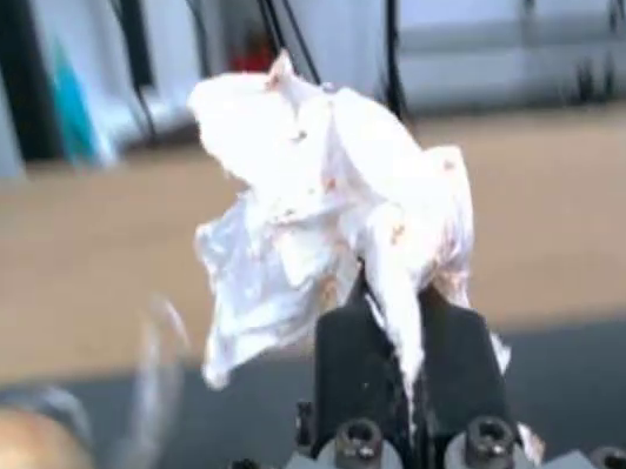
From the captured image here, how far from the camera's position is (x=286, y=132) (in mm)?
145

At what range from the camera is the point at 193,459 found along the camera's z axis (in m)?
0.279

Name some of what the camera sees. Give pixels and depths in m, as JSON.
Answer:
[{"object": "crumpled white tissue", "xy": [331, 210], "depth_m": 0.136}]

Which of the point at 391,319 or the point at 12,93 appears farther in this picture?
the point at 12,93

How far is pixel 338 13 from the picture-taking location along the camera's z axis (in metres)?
2.716

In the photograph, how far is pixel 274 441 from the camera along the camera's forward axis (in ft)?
0.927

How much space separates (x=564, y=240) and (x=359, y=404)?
13.82 inches

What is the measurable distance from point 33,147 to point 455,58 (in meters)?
2.421

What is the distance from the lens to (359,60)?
2795mm

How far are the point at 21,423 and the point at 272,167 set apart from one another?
0.145 m

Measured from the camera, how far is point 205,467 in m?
0.274

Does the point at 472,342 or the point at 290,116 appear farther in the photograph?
the point at 290,116

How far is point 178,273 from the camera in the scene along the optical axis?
1.342ft

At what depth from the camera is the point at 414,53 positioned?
2.776 m

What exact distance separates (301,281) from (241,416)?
173mm

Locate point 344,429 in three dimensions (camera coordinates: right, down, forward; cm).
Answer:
(0.5, 2.5, 9.6)

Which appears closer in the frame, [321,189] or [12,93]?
[321,189]

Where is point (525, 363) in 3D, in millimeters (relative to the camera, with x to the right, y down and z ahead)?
(120, 55, 315)
